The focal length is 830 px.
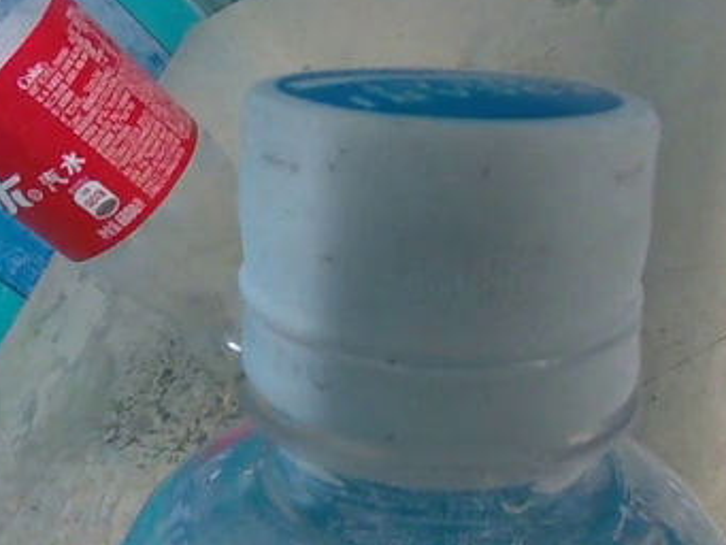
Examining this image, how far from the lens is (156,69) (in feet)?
2.611

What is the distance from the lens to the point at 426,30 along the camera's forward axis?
19.87 inches

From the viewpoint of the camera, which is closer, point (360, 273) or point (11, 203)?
point (360, 273)

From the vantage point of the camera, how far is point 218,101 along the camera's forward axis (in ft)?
2.124

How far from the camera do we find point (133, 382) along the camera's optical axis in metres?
0.456

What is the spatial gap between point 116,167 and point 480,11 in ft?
0.887

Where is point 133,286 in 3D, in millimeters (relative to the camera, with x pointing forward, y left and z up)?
(318, 86, -6)

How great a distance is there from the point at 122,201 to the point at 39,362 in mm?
304

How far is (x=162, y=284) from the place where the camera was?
31.7cm

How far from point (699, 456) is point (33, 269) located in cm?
56.2

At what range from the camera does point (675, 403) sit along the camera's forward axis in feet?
0.792

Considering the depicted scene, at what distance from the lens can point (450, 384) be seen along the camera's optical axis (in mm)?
51

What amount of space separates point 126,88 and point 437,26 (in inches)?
10.23

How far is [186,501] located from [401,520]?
0.027 meters

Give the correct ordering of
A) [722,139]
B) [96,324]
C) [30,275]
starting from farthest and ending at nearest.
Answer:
[30,275] → [96,324] → [722,139]

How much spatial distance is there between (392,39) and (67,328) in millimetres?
281

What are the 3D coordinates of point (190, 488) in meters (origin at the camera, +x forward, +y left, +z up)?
(0.075, 0.016, -0.020)

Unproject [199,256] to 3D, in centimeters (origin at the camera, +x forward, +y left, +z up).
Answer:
(31.4, 6.0, 0.5)

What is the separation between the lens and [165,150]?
0.292m

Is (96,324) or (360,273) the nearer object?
(360,273)

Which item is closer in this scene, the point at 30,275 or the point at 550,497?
the point at 550,497

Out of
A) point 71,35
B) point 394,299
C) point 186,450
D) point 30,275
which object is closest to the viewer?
point 394,299

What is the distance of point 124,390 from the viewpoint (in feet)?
1.494
